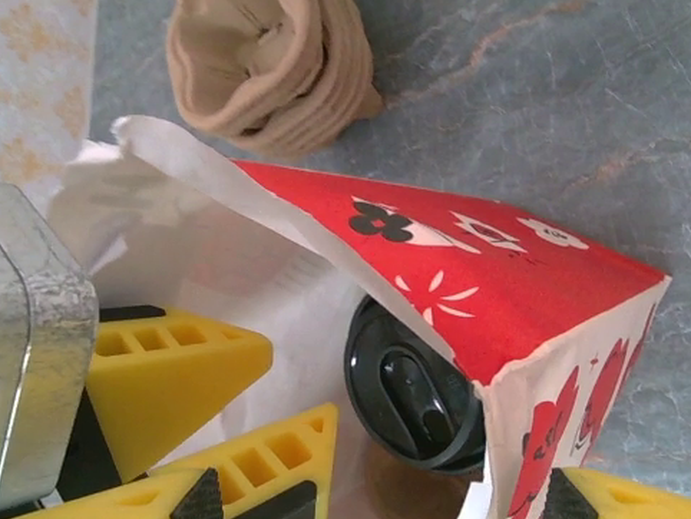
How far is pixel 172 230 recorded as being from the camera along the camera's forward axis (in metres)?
0.179

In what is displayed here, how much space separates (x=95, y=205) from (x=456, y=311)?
0.103 meters

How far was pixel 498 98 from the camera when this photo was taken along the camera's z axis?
0.350 m

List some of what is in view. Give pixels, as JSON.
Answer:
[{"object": "black disc", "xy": [410, 394]}]

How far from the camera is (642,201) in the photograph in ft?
0.983

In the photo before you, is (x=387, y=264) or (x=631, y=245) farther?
(x=631, y=245)

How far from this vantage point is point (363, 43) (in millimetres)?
343

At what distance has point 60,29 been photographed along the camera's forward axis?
0.672 meters

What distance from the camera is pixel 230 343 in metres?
0.178

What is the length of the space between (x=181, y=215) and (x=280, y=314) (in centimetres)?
7.8

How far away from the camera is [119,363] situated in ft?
0.497

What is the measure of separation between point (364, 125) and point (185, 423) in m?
0.283

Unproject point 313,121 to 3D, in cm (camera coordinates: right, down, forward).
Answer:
(-1.9, -8.2, 34.0)

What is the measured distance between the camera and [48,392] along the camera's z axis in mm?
87

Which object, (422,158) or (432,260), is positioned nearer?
(432,260)

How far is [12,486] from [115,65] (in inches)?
23.11

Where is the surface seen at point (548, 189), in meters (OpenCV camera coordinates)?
(0.122, -0.042, 0.331)
